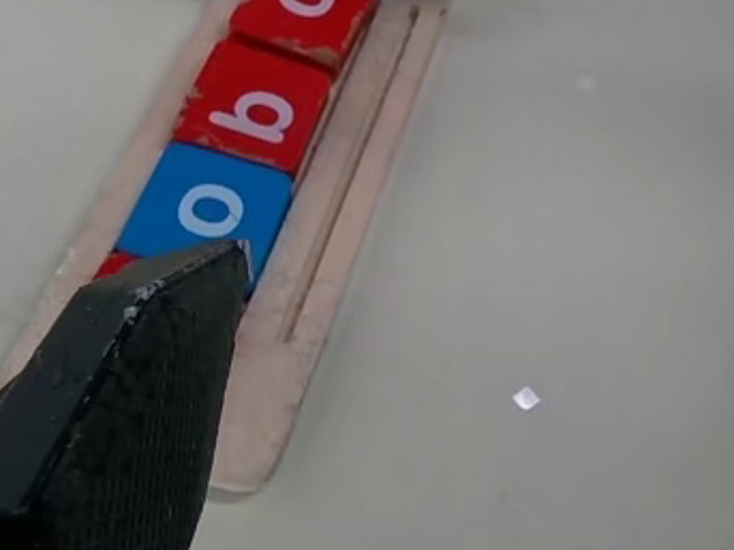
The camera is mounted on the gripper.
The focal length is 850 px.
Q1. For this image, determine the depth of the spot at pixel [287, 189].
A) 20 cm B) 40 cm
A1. A

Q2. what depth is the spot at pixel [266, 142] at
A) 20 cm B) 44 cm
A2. A

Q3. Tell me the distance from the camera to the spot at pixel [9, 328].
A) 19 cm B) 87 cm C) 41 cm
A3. A

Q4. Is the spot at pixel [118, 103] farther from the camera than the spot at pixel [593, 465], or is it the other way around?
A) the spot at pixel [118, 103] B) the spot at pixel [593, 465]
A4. A

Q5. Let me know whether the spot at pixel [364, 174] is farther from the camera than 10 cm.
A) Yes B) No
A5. A

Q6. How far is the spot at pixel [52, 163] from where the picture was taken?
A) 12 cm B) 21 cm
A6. B

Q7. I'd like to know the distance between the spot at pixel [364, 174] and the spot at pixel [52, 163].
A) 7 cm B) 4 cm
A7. A

